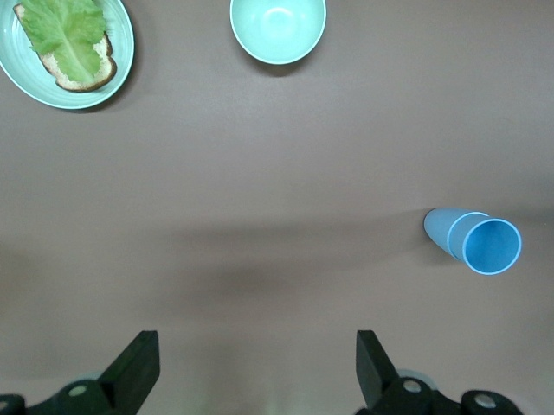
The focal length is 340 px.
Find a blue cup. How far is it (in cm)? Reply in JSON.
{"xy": [483, 241], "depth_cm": 52.0}
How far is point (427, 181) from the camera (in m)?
0.577
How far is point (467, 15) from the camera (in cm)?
52.8
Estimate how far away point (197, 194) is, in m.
0.560
